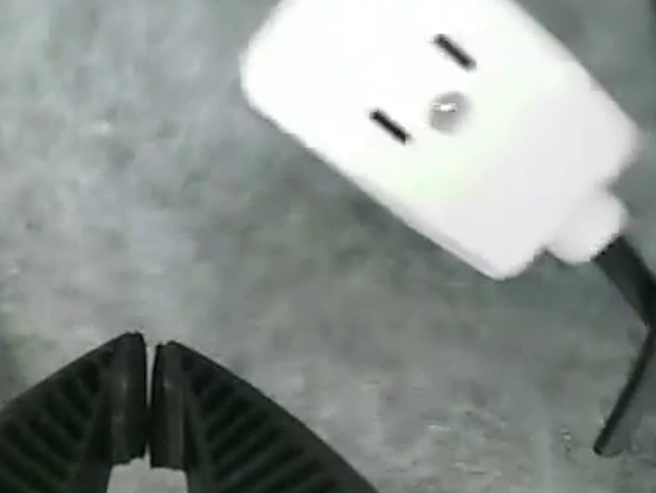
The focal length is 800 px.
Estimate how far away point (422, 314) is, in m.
0.14
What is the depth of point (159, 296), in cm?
13.9
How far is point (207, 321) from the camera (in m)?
0.14
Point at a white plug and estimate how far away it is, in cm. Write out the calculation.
Pixel: (395, 63)
Endpoints: (384, 203), (529, 14)
Size in the image = sqrt((529 - 384)**2 + (203 - 14)**2) = 238 px
Real size ~ 3.0 cm
Depth = focal length * real size / size in the image = 800 * 3.0 / 238 = 10.1 cm
